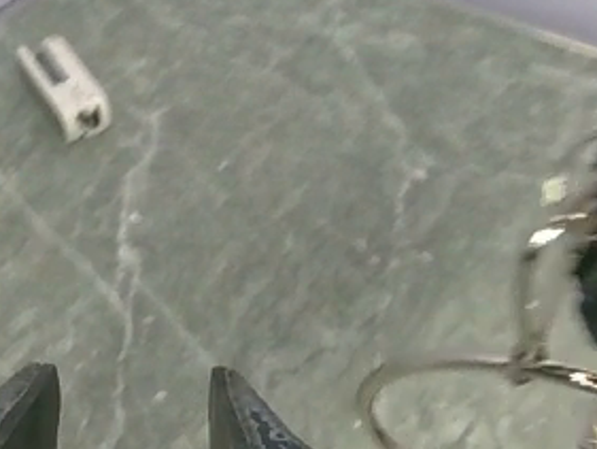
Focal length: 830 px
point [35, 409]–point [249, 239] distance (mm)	420
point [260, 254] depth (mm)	529
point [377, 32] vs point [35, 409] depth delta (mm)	585
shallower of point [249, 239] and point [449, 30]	point [249, 239]
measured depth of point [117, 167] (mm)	581
